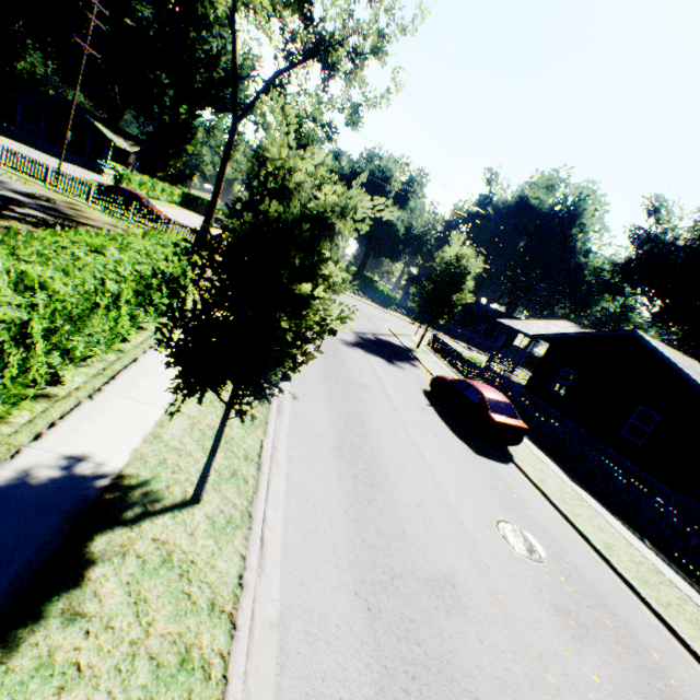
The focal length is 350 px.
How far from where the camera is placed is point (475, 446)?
40.4 ft

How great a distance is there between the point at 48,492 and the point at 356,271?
6575 centimetres

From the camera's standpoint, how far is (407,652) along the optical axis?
4.38m

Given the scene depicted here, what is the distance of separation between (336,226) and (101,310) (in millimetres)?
5059

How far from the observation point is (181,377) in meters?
4.43

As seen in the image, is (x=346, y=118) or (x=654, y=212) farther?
(x=654, y=212)

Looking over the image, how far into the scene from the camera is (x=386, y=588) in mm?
5121

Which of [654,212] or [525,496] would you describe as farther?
[654,212]

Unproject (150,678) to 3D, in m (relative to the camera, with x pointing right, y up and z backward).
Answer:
(-1.74, -2.86, -3.05)

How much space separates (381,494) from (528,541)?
150 inches

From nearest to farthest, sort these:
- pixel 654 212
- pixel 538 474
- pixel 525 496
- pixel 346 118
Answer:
pixel 525 496 < pixel 538 474 < pixel 346 118 < pixel 654 212

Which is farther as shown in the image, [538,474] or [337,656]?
[538,474]

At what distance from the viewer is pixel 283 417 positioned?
845 cm

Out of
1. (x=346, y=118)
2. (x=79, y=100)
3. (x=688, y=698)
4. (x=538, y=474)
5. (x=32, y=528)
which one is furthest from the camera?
(x=79, y=100)

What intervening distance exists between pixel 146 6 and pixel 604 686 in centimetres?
6082

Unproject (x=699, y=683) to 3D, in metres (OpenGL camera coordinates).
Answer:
(6.16, -5.87, -6.17)

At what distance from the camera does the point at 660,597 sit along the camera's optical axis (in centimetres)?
805

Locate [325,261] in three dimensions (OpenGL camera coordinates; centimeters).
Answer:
(-30, 108, -427)

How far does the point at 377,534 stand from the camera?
20.0 feet

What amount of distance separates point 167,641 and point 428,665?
309cm

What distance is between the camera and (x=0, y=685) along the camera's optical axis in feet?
8.70

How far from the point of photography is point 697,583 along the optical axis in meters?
9.60

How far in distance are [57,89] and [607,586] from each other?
4243 inches
